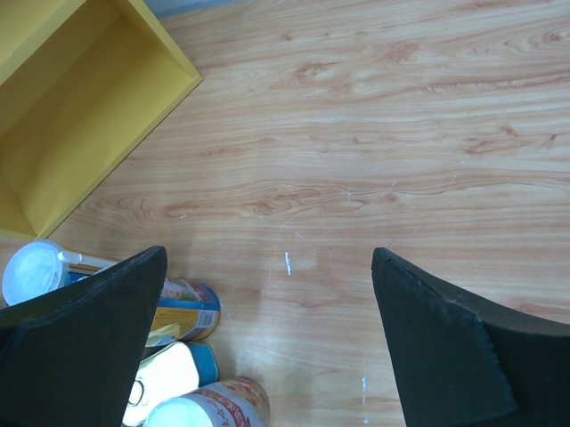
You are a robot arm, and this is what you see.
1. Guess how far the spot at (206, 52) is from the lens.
52.5 centimetres
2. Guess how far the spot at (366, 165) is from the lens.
39.9 centimetres
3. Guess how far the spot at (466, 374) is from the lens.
7.5 centimetres
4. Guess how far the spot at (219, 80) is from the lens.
50.1 centimetres
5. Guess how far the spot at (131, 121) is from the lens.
52.6 centimetres
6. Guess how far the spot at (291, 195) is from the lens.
41.6 centimetres
